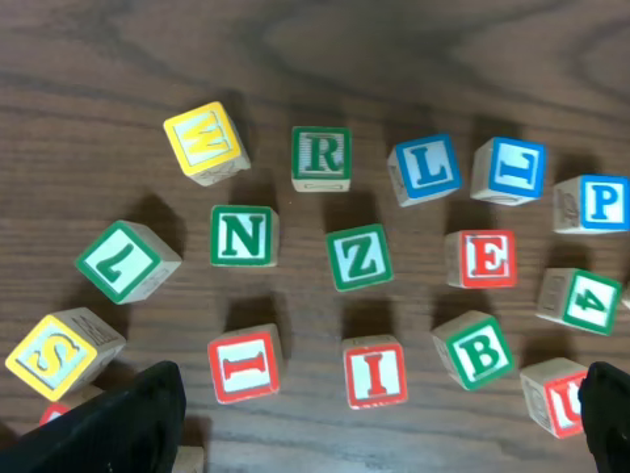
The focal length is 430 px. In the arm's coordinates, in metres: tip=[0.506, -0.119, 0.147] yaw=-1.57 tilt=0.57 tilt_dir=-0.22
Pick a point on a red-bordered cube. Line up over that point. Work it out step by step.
Red-bordered cube: at (482, 264)
Spot straight below the gripper: (339, 322)
Gap right in the picture ≈ 0.073 m
Gap up in the picture ≈ 0.033 m
Picture right, in the arm's axes = (cos(yaw), sin(yaw)) = (cos(-1.57), sin(-1.57)) = (0.001, -1.000)
Picture up, in the arm's axes = (-sin(yaw), cos(yaw)) = (1.000, 0.001)
Move = gap right * picture right + gap up * picture up = 0.073 * (0.001, -1.000) + 0.033 * (1.000, 0.001) = (0.033, -0.073) m
New position = tip + move = (0.506, -0.119) + (0.033, -0.073) = (0.539, -0.192) m
Length of the move = sqrt(0.033^2 + (-0.073)^2) = 0.080 m
Lined up before the move (within 0.02 m)? 0.080 >= 0.02, so no
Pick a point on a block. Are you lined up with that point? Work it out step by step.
Block: at (129, 262)
Spot straight below the gripper: (339, 322)
Gap right in the picture ≈ -0.103 m
Gap up in the picture ≈ 0.032 m
Picture right, in the arm's axes = (cos(yaw), sin(yaw)) = (cos(-1.57), sin(-1.57)) = (0.001, -1.000)
Picture up, in the arm's axes = (-sin(yaw), cos(yaw)) = (1.000, 0.001)
Move = gap right * picture right + gap up * picture up = -0.103 * (0.001, -1.000) + 0.032 * (1.000, 0.001) = (0.032, 0.103) m
New position = tip + move = (0.506, -0.119) + (0.032, 0.103) = (0.538, -0.016) m
Length of the move = sqrt(0.032^2 + 0.103^2) = 0.108 m
Lined up (within 0.02 m)? 0.108 >= 0.02, so no
